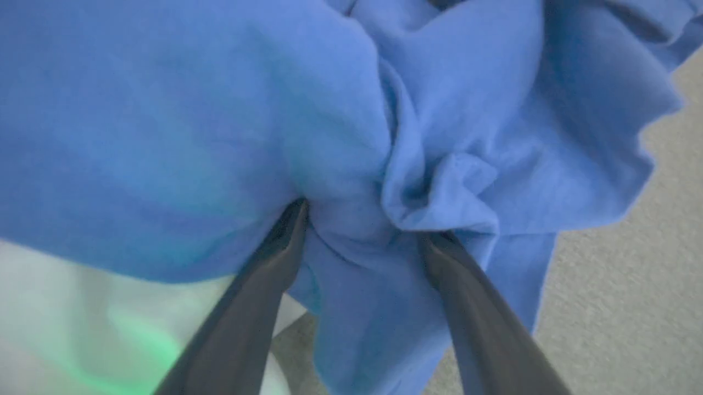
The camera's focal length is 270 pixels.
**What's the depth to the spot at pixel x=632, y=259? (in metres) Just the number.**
0.125

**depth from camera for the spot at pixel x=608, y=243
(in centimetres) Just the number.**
12.3

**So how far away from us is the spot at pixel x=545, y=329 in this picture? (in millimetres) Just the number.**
116

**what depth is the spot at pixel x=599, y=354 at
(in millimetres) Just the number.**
119

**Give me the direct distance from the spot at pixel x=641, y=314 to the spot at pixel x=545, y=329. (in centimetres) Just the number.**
5.7

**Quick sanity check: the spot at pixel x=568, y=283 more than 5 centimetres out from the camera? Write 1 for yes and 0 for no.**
1

